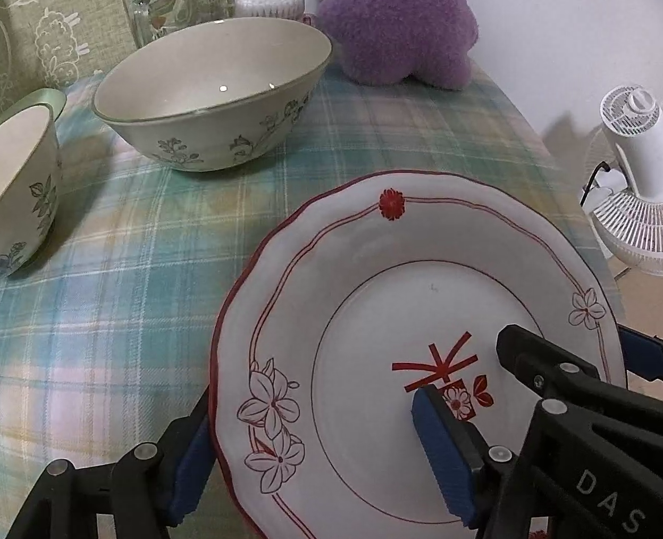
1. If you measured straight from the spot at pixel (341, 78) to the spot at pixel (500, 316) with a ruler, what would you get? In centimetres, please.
approx. 22.0cm
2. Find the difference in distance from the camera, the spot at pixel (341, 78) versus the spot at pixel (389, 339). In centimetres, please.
approx. 11.4cm
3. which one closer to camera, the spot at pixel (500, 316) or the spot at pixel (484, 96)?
the spot at pixel (500, 316)
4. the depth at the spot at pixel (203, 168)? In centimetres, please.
approx. 14.8cm
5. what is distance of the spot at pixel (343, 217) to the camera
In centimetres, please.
approx. 12.4cm
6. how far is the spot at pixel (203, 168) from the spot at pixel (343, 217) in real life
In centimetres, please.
approx. 7.8cm
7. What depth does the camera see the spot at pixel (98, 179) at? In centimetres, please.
approx. 17.5cm
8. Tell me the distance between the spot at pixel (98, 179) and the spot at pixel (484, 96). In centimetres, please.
approx. 32.5cm
